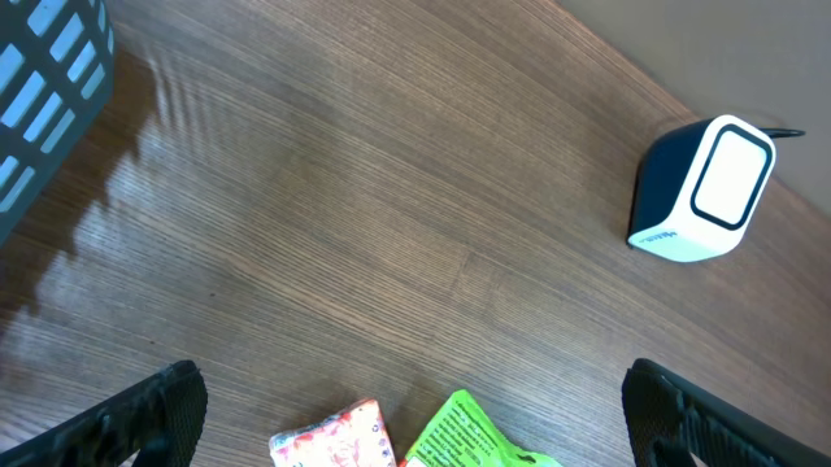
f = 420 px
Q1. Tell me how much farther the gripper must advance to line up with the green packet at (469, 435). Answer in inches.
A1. The green packet at (469, 435): 5.7 in.

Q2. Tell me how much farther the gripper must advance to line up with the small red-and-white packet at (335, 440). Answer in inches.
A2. The small red-and-white packet at (335, 440): 4.4 in.

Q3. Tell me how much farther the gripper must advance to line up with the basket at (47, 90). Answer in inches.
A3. The basket at (47, 90): 6.3 in.

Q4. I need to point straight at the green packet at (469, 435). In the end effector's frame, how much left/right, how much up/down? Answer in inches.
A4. The alignment correction needed for the green packet at (469, 435) in the end effector's frame is 1.5 in right and 7.8 in down.

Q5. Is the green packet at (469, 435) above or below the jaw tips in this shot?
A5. The green packet at (469, 435) appears below the jaw tips in the shot.

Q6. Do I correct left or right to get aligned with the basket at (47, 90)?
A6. From what I can see, left.

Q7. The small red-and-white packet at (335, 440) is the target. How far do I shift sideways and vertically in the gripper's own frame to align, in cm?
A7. The gripper should go 5.2 cm left and 16.4 cm down.

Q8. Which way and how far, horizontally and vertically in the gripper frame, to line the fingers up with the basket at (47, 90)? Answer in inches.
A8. To line the gripper up with the basket at (47, 90) in its own frame, it should move 7.7 in left and 1.7 in up.

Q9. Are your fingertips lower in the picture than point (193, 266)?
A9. Yes.

